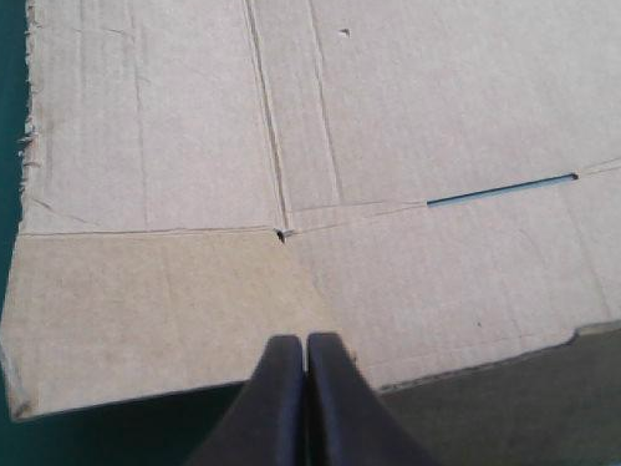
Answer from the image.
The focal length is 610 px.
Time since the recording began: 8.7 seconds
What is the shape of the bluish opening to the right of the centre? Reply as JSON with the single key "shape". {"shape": "long thin slit"}
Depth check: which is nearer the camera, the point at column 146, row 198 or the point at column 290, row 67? The point at column 146, row 198.
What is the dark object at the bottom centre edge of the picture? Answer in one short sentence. It is the gripper, with its two fingers close together.
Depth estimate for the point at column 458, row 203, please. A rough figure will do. ~248 millimetres.
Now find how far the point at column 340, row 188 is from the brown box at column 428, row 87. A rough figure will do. ~61 millimetres.
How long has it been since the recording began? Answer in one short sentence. It has been 8.7 seconds since the recording began.
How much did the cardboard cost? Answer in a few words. Can't tell from the photo.
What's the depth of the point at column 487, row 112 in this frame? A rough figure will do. ~261 millimetres.
